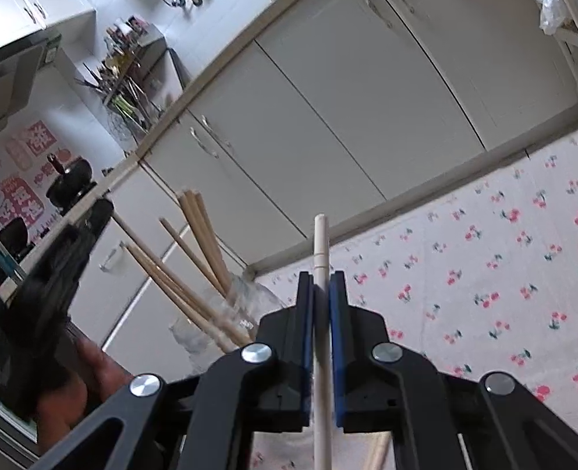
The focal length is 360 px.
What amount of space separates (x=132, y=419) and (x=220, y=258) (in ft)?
0.59

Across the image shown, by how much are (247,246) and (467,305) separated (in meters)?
1.35

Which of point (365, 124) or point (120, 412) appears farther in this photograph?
point (365, 124)

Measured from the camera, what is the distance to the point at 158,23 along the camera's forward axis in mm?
1511

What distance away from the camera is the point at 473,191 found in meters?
0.30

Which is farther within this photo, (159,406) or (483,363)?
(483,363)

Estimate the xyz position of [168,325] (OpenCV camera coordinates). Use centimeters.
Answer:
(-45.0, 34.1, 125.8)

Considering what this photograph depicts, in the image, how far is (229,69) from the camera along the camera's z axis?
101.9cm

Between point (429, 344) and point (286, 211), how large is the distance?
1125 millimetres

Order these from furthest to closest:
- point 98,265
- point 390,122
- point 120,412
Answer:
point 98,265 > point 390,122 > point 120,412

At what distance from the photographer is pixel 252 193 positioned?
4.362 ft

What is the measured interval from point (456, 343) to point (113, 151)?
211.4 cm

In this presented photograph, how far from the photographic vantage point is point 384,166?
1.09 m

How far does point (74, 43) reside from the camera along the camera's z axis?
1.65 m

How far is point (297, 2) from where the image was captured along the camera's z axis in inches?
32.28

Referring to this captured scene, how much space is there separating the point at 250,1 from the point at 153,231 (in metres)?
1.07

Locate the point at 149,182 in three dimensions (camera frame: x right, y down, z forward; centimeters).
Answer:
(-58.6, -20.6, 140.7)

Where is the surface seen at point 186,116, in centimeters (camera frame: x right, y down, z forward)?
(-37.0, -41.0, 118.6)

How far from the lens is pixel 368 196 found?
46.68 inches

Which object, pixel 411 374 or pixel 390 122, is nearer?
pixel 411 374

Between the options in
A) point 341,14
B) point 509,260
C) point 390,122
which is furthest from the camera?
point 390,122

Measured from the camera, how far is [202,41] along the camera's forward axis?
1.52 meters

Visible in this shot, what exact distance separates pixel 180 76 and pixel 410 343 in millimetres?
1746
